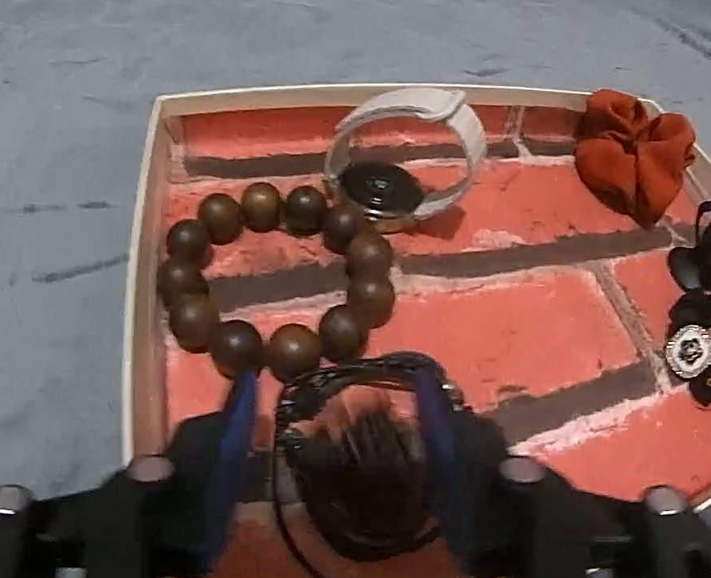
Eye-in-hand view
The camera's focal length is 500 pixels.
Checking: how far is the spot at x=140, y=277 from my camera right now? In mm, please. 158 millimeters.
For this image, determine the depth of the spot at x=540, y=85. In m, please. Depth: 0.343 meters.
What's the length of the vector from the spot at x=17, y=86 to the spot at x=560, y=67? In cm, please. approx 44.1 centimeters
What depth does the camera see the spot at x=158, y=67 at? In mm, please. Approximately 301 millimeters.
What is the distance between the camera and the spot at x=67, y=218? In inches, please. Around 8.1 inches.
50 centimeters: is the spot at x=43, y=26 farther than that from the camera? Nope
